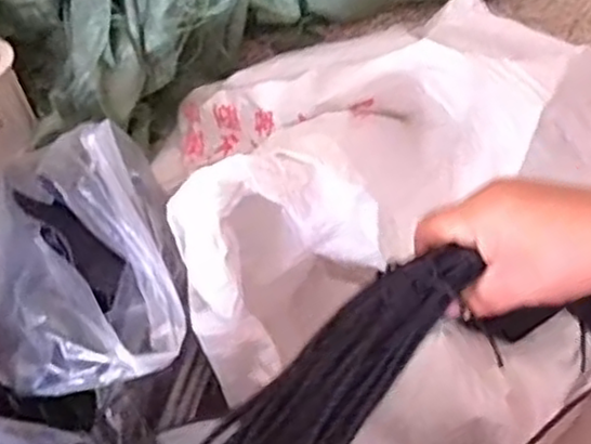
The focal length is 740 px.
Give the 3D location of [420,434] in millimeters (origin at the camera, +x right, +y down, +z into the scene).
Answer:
(114, 191, 697)

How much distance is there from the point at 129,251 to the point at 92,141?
103 millimetres

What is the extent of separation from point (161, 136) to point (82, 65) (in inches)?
6.34

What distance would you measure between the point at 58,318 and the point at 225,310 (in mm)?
127

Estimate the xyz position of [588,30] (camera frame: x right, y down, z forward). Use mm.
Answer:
(425, -277, 1038)

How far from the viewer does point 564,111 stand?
74.7 cm

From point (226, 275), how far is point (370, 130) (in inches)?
10.50

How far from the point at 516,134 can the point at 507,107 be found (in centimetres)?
3.0

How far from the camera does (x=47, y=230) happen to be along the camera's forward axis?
1.959 feet

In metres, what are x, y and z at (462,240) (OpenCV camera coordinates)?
(0.096, 0.010, 0.424)

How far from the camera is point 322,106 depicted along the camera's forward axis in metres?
0.79

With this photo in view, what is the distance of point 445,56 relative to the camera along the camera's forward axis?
721 millimetres

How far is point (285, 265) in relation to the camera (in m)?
0.69

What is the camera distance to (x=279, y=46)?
104.6cm

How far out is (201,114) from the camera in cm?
87.9

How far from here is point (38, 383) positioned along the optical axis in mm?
572

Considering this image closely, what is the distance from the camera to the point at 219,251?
60.5 cm

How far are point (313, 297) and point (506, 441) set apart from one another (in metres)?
0.22
